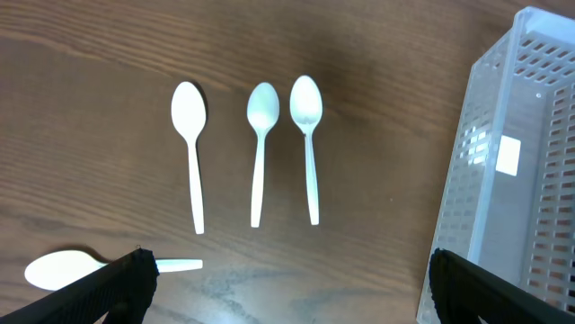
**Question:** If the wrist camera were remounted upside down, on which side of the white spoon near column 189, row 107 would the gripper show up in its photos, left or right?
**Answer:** Left.

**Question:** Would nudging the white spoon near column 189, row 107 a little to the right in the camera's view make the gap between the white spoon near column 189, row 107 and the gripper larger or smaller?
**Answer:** Smaller.

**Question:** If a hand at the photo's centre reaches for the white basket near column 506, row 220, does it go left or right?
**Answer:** Right.

